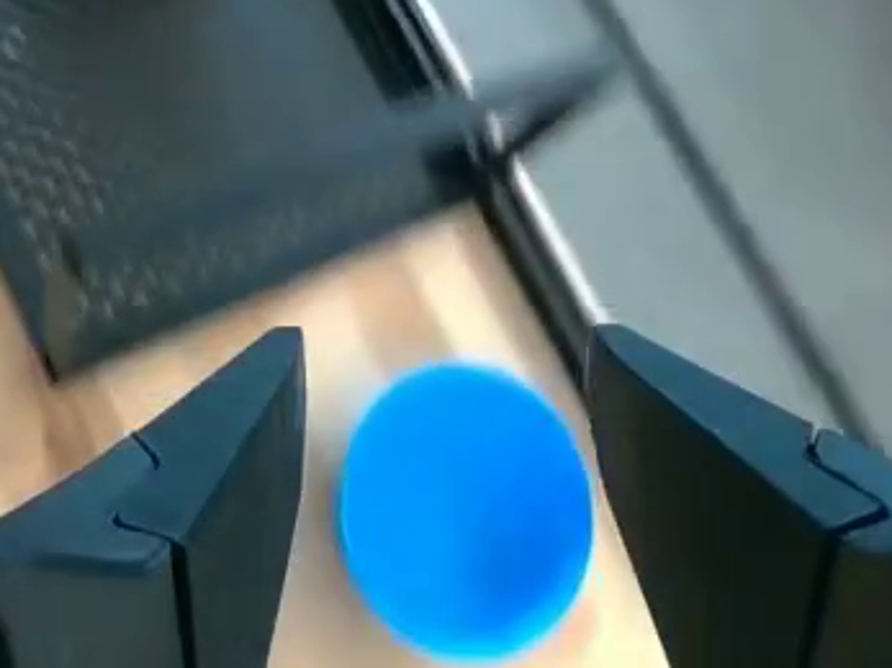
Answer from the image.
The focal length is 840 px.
Query: In this camera frame, is the blue mini bowl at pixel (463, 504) above or below where the gripper is pointing, i.e. should it move up or down?
[A] up [B] down
Result: [B] down
Query: How far forward, along the gripper's axis, is the blue mini bowl from the tips of the jaws?
[A] 142 mm [B] 229 mm [C] 590 mm [D] 367 mm
Result: [B] 229 mm
